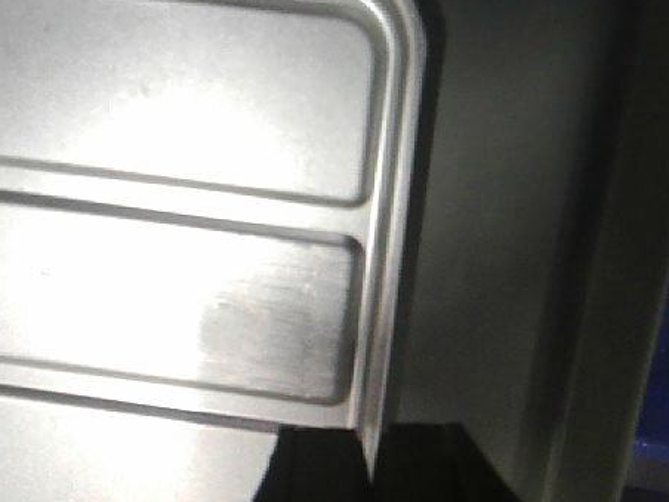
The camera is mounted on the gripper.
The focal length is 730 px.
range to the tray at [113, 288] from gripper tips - 7.3cm
